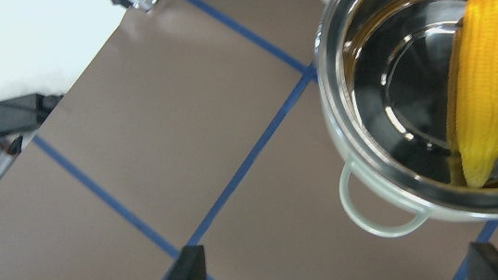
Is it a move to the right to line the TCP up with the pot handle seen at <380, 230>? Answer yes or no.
yes
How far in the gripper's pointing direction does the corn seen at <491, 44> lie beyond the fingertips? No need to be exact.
Still 22 cm.
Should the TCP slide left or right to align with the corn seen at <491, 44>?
Right, no doubt.
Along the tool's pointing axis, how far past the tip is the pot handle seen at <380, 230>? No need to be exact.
Estimated 15 cm.
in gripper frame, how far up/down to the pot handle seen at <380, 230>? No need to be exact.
The gripper should go 5 cm down.
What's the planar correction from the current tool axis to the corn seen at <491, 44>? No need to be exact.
Shift 15 cm right and 8 cm up.
